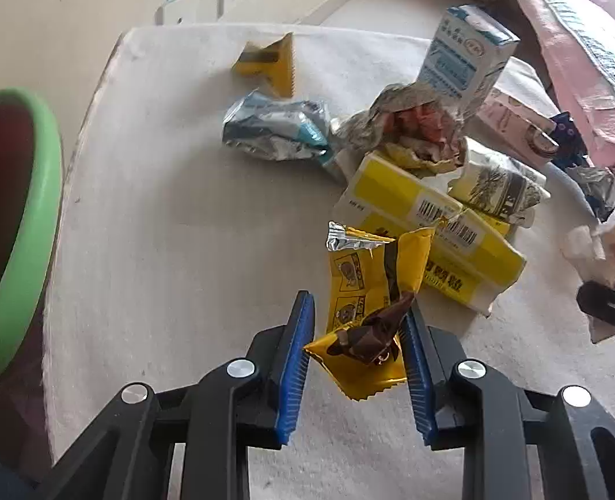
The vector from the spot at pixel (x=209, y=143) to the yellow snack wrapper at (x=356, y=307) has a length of 178 millimeters.
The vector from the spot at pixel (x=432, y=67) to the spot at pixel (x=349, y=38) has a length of 138 millimeters.
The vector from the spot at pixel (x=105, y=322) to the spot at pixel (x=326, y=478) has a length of 142 millimeters.
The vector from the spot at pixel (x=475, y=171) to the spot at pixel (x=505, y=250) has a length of 54 millimeters.
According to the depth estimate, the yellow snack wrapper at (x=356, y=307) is 112 millimeters from the camera.
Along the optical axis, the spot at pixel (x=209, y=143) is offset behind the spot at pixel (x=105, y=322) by 67 millimeters.
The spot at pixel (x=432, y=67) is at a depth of 238 millimeters.
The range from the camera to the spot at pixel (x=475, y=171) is 201 millimeters.
